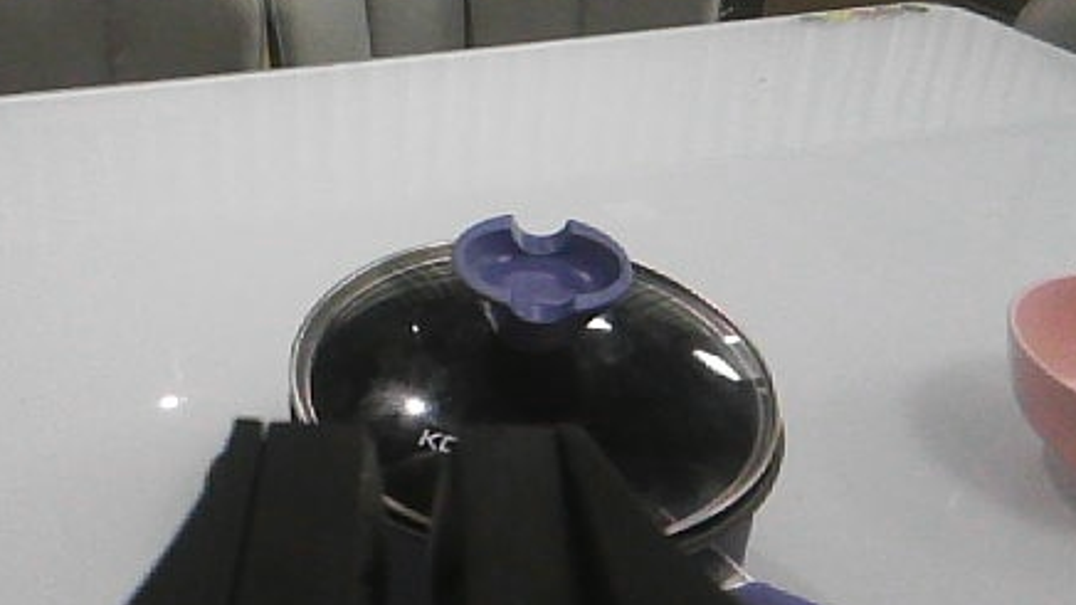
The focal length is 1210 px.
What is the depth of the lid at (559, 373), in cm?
43.0
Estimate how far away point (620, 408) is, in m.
0.404
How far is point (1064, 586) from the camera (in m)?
0.474
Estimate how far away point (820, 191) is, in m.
0.779
